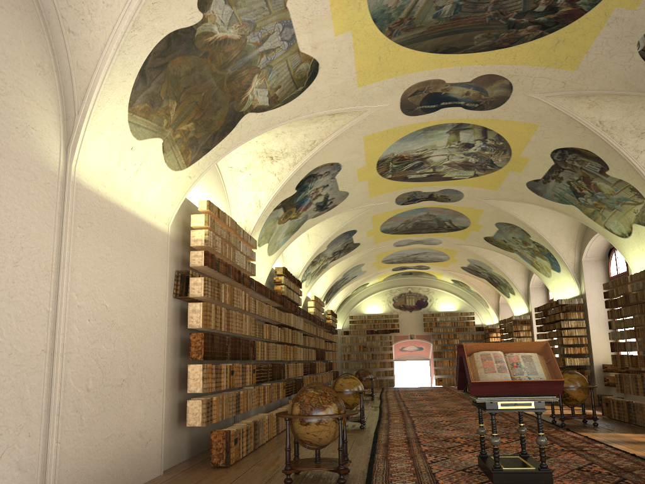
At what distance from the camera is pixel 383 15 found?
30.2ft

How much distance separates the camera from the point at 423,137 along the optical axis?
577 inches

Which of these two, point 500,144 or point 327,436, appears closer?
point 327,436

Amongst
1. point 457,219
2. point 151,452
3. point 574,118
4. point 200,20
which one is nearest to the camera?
point 200,20

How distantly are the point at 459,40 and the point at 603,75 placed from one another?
2.98 m

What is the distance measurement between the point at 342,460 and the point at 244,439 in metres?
3.12

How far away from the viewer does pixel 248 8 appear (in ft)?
25.6

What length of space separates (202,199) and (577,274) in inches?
602

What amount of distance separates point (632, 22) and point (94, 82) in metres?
8.37

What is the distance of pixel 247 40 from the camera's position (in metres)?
8.38

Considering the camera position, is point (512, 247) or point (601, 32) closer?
point (601, 32)

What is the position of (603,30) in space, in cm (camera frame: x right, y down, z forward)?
(479, -380, 954)

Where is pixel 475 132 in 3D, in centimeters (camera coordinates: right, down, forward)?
(393, -311, 1436)

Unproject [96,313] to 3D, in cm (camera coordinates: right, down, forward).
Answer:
(-296, 79, 729)

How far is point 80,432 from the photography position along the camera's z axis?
6.81m

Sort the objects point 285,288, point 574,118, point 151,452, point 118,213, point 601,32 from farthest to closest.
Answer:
point 285,288 > point 574,118 > point 601,32 > point 151,452 > point 118,213

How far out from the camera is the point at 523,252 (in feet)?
77.9

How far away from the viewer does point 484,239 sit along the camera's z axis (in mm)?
24991

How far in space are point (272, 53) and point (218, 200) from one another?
16.6 ft

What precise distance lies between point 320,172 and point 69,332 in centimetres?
927

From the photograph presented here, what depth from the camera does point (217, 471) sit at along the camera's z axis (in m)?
9.34

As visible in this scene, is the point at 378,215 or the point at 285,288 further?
the point at 378,215

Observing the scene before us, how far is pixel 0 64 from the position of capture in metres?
5.78
